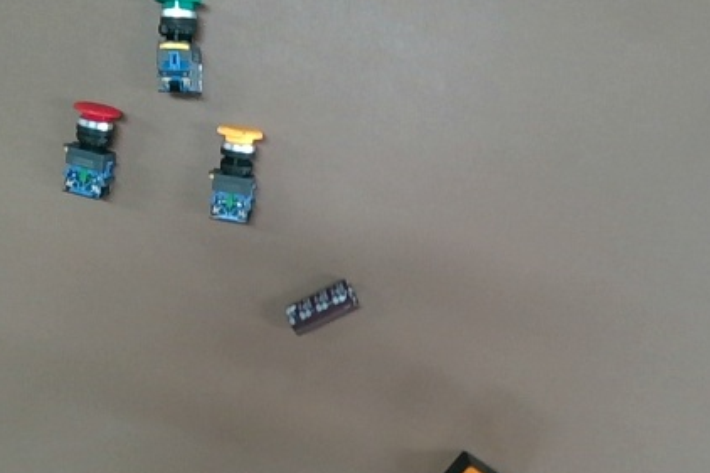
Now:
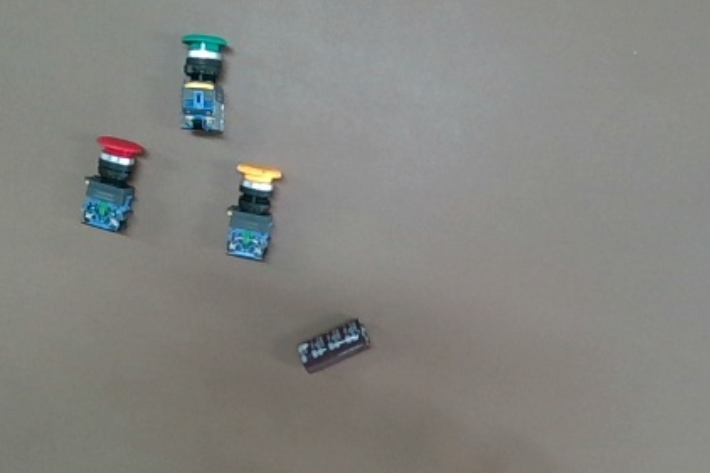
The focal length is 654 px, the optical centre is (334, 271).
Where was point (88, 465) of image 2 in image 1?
[84, 433]
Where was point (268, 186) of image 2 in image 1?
[249, 147]
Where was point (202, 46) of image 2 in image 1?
[176, 4]
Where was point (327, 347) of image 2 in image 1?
[314, 309]
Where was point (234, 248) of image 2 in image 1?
[218, 211]
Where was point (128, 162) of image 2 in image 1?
[107, 127]
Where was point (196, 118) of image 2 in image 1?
[172, 80]
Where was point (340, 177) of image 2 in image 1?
[323, 136]
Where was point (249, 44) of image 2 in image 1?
[225, 1]
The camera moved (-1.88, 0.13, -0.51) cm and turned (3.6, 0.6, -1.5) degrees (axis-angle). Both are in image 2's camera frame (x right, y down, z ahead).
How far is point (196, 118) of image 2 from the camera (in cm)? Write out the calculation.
In image 1: (172, 80)
Lens distortion: small
Without the rotation = (172, 80) rotated by (-3.6, -0.6, 1.5) degrees = (172, 119)
Parallax in x = 172 - 196 = -24 px
Pixels from centre = 172 - 334 = -162 px
Depth = (focal length * move right - pixels from centre * move ahead) / parallax = (654 * (-1.88) - (-162) * (-0.51)) / (-24) = (-1229.52 - 82.62) / (-24) = -1312.14 / (-24) = 54.7 cm
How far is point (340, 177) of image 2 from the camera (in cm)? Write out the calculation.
In image 1: (323, 136)
Lens distortion: small
Without the rotation = (323, 136) rotated by (-3.6, -0.6, 1.5) degrees = (319, 178)
Parallax in x = 319 - 340 = -21 px
Pixels from centre = 319 - 334 = -15 px
Depth = (focal length * move right - pixels from centre * move ahead) / parallax = (654 * (-1.88) - (-15) * (-0.51)) / (-21) = (-1229.52 - 7.65) / (-21) = -1237.17 / (-21) = 58.9 cm
